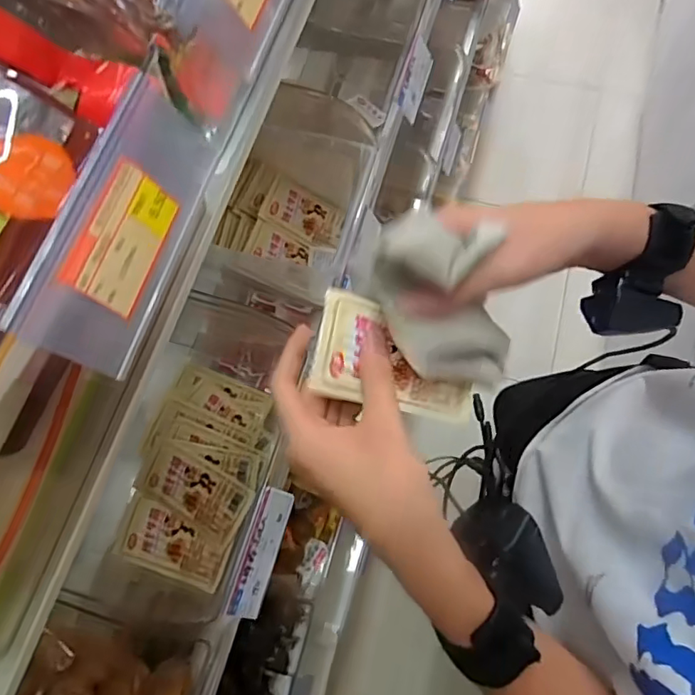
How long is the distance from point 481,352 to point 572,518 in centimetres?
16.7

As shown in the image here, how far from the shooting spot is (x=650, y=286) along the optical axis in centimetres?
37.7

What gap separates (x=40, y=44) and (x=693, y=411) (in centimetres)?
42.7

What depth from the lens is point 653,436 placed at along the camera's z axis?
0.401 metres

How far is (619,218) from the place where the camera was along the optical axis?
0.353m

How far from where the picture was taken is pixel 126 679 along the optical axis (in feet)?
1.353

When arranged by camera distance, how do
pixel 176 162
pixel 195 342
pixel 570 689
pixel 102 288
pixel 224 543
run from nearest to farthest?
pixel 102 288, pixel 176 162, pixel 570 689, pixel 224 543, pixel 195 342

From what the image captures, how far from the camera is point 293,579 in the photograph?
780 millimetres

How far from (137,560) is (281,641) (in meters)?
0.338

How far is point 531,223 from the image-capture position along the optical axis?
341 millimetres

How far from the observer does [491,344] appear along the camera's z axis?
0.370 metres

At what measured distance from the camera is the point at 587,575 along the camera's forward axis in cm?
38.3

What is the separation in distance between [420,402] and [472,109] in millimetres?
1287

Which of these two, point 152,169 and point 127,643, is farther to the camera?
point 127,643

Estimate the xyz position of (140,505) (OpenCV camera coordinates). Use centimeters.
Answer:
(-20.7, 15.8, 53.7)

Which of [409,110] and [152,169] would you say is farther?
[409,110]

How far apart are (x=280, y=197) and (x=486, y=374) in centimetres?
35.9

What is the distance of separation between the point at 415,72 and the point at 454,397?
440 millimetres

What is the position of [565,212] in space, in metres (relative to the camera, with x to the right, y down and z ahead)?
(0.142, -0.088, 0.349)

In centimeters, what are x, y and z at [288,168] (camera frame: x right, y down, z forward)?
(-6.8, -20.6, 61.2)

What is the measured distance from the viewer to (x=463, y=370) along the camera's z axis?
35.4cm

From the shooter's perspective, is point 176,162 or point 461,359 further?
point 461,359

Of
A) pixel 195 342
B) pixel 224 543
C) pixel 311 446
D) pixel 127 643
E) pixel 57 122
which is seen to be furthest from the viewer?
pixel 195 342
